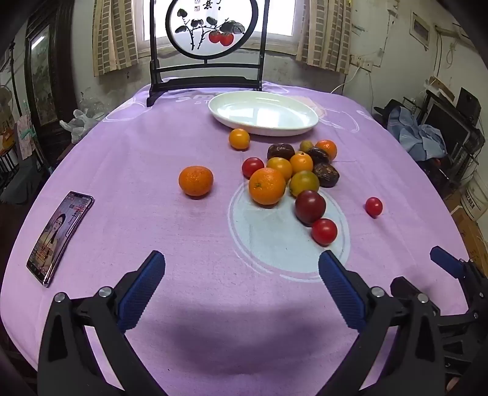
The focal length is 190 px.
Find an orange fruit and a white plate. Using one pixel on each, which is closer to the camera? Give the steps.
Orange fruit: pixel (267, 182), depth: about 21.5 cm
White plate: pixel (263, 113), depth: about 42.5 cm
Compare the depths: 21.5 < 42.5
Closer to the camera: orange fruit
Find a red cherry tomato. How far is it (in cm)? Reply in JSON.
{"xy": [324, 228], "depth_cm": 19.0}
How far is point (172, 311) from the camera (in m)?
0.145
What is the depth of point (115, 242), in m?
0.186
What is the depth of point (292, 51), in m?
0.845
